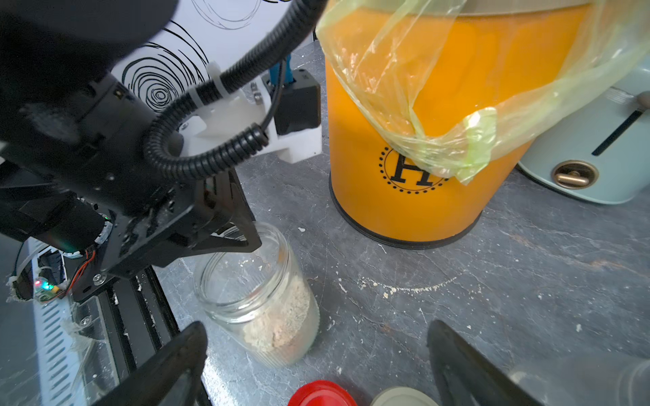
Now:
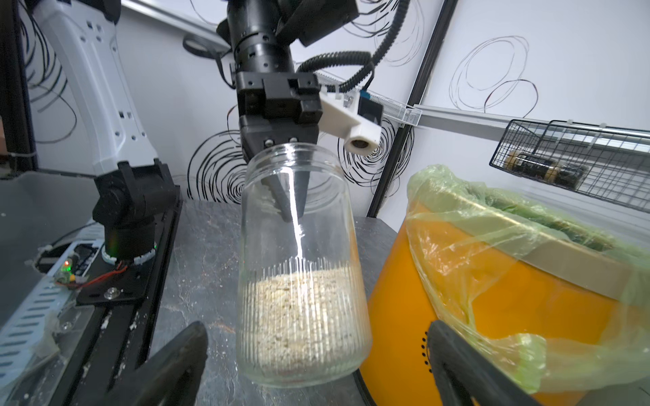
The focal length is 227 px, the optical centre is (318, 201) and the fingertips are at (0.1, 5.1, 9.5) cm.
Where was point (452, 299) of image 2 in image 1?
[393, 114]
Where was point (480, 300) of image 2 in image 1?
[421, 98]
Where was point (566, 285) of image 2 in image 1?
[522, 20]
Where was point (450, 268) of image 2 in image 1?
[377, 79]
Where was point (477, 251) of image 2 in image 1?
[403, 35]
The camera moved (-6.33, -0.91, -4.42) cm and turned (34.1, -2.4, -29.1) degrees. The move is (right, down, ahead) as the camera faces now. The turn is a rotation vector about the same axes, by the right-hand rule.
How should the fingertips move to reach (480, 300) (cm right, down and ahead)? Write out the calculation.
In image 1: (421, 98)
Lens distortion: small
Without the rotation = (421, 98) rotated by (-34.1, 2.4, 29.1) degrees = (434, 299)
Shift in x = 434 - 480 = -46 px
Pixels from centre = 434 - 318 = 116 px
Depth = (focal length * move right - pixels from centre * move ahead) / shift = (227 * (-6.33) - 116 * (-4.42)) / (-46) = (-1436.91 - (-512.72)) / (-46) = -924.19 / (-46) = 20.1 cm
Right of the camera: about 14.4 cm
Down from the camera: about 8.2 cm
From the fingertips = (right, down, depth) - fingertips = (14.4, 8.2, 20.1) - (0.1, 5.1, 9.5) = (14.3, 3.1, 10.6) cm
Would the fingertips close on that exact spot? no
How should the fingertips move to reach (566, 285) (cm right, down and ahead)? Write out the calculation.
In image 1: (522, 20)
Lens distortion: small
Without the rotation = (522, 20) rotated by (-34.1, 2.4, 29.1) degrees = (538, 281)
Shift in x = 538 - 566 = -28 px
Pixels from centre = 538 - 318 = 220 px
Depth = (focal length * move right - pixels from centre * move ahead) / shift = (227 * (-6.33) - 220 * (-4.42)) / (-28) = (-1436.91 - (-972.4)) / (-28) = -464.51 / (-28) = 16.6 cm
Right of the camera: about 18.3 cm
Down from the camera: about 5.8 cm
From the fingertips = (right, down, depth) - fingertips = (18.3, 5.8, 16.6) - (0.1, 5.1, 9.5) = (18.2, 0.7, 7.1) cm
Would the fingertips close on that exact spot? no
